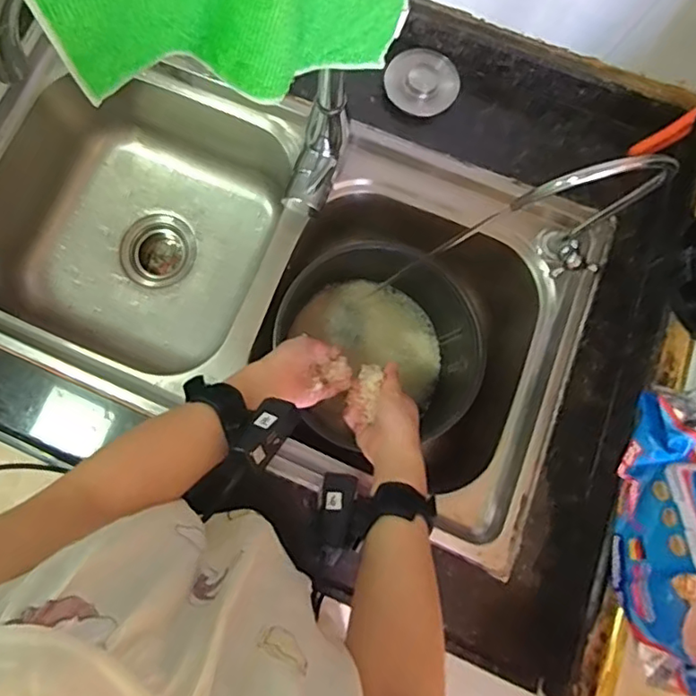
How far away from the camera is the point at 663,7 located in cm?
52.2

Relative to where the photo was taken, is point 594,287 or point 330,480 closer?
point 330,480

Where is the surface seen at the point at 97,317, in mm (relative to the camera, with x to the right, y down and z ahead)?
(-343, -44, 747)

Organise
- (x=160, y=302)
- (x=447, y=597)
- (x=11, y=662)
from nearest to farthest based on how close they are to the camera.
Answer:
(x=11, y=662) < (x=447, y=597) < (x=160, y=302)

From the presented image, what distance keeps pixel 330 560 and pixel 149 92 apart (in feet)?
2.08

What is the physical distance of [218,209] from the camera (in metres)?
0.79

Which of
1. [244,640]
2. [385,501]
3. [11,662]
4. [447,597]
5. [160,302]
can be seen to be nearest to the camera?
[11,662]

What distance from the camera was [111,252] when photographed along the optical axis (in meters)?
0.76

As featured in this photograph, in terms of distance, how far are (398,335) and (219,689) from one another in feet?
1.79

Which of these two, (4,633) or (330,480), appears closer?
(4,633)

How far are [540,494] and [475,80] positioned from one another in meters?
0.46

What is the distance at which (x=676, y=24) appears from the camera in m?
0.53

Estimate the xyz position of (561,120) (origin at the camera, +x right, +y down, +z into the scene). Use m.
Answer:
(0.243, -0.267, 0.666)

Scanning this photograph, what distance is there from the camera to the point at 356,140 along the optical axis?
2.163ft

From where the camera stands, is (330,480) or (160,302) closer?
(330,480)

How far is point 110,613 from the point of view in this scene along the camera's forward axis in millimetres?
263

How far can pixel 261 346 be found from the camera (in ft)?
2.02

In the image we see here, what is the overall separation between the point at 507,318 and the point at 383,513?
0.35 metres

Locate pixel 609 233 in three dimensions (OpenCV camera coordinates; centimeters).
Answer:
(28.2, -13.1, 65.6)

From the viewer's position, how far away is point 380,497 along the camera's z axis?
20.52 inches

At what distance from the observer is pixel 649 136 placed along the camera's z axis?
0.65 metres

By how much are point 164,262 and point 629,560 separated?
2.160ft

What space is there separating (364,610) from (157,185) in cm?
60.6
